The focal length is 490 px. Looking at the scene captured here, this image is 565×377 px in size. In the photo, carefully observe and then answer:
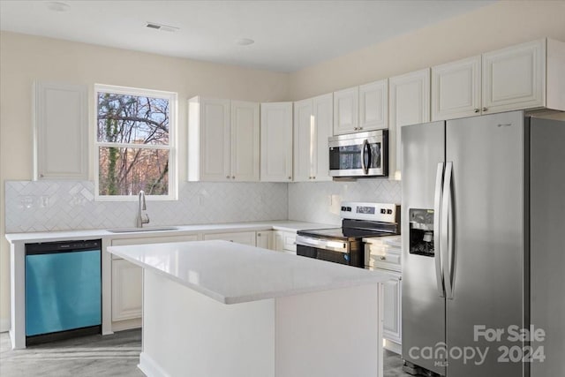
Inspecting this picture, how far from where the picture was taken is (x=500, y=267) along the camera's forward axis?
2.83 m

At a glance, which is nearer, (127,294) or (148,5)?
(148,5)

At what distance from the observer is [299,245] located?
4617 mm

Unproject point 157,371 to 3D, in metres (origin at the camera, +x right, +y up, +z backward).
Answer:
(-0.82, -1.20, -3.21)

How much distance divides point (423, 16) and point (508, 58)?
0.98 metres

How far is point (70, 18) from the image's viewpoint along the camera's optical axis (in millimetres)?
4004

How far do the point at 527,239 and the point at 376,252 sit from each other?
135cm

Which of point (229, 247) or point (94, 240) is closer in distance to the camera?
point (229, 247)

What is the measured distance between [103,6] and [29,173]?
5.66ft

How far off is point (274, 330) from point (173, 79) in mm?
3807

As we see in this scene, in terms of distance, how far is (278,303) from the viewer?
204cm

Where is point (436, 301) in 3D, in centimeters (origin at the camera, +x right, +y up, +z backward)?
(102, -75, -322)

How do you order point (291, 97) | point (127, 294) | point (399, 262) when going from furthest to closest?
1. point (291, 97)
2. point (127, 294)
3. point (399, 262)

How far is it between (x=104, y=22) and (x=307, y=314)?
10.5ft

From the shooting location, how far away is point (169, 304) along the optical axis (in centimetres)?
305

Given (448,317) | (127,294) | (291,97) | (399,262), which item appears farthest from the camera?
(291,97)

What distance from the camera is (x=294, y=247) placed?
487 centimetres

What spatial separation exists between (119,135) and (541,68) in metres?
3.86

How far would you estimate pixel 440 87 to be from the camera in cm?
373

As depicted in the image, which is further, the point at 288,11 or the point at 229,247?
the point at 288,11

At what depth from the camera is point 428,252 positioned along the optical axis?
10.9 ft

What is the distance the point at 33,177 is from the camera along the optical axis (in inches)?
173

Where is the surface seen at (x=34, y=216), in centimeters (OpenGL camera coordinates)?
(-228, -26, -448)
